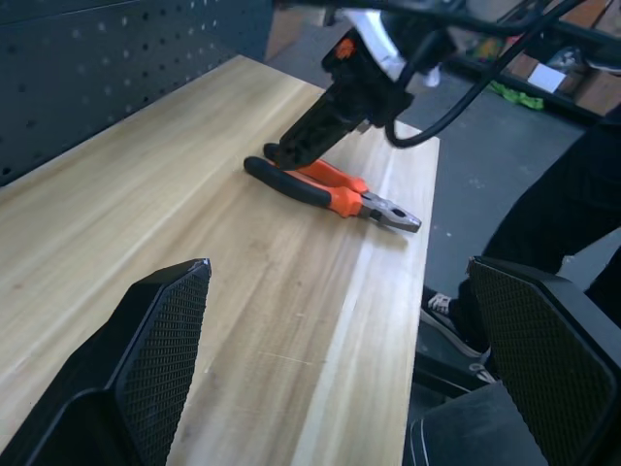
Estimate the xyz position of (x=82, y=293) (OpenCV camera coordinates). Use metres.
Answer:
(-0.126, 0.031, 0.211)

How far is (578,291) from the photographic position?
74mm

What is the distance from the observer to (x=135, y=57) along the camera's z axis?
311 millimetres

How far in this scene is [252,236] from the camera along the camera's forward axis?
0.915 ft

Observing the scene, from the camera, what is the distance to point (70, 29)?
9.54 inches

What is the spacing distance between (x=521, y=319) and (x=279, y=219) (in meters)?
0.231

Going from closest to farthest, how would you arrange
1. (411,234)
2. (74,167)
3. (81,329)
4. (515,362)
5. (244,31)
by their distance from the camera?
1. (515,362)
2. (81,329)
3. (74,167)
4. (411,234)
5. (244,31)

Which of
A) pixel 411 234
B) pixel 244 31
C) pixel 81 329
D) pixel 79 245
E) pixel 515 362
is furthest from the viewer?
pixel 244 31

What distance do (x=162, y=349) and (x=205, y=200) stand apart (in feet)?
0.756

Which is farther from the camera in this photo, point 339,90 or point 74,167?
point 74,167

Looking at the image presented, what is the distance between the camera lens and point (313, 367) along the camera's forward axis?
220mm

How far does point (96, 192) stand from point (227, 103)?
19.1 centimetres

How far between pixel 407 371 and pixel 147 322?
20.1 cm

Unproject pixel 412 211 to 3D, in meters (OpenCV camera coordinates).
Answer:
(0.097, -0.025, 0.361)

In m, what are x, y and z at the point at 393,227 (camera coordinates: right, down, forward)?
(0.072, -0.009, 0.332)

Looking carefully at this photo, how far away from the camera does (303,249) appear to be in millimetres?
283

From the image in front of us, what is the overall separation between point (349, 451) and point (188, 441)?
7.9 cm

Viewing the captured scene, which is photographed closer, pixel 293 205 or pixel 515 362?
pixel 515 362

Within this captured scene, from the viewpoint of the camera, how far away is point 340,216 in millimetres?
324

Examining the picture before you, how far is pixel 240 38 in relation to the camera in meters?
0.492

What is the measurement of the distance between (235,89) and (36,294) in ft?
1.021

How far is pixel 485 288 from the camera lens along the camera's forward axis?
0.321 ft

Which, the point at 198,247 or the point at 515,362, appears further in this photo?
the point at 198,247
